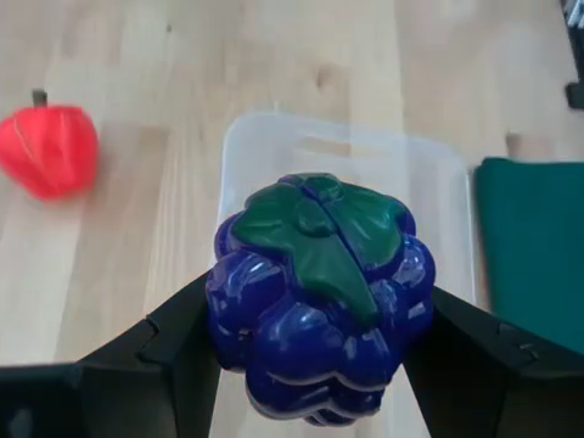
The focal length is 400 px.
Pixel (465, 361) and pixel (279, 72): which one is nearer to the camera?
pixel (465, 361)
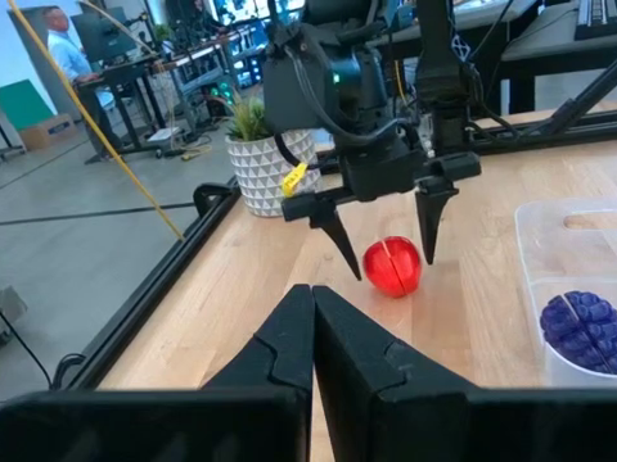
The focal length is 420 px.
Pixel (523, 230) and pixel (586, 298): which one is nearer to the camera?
pixel (586, 298)
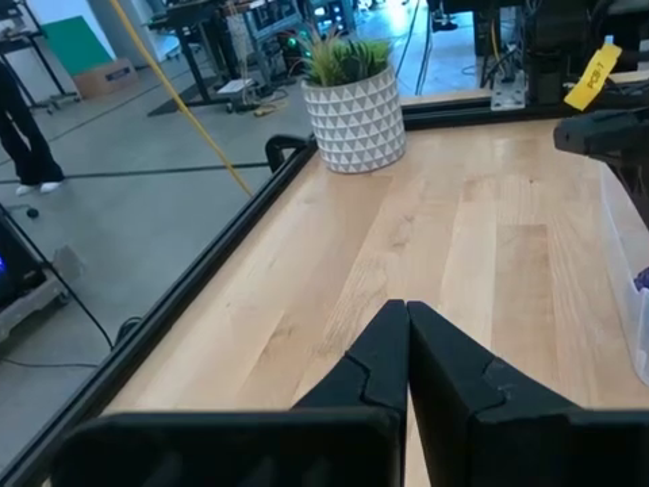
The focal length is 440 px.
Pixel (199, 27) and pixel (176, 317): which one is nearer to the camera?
pixel (176, 317)
